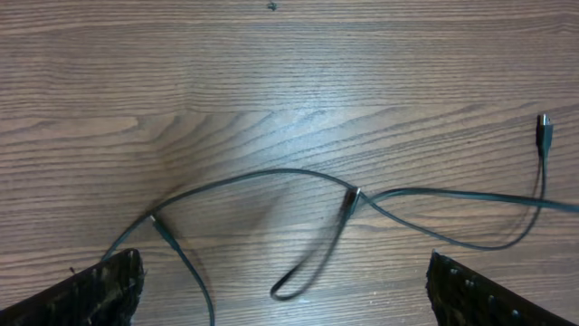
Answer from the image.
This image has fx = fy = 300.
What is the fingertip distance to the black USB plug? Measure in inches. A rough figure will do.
16 inches
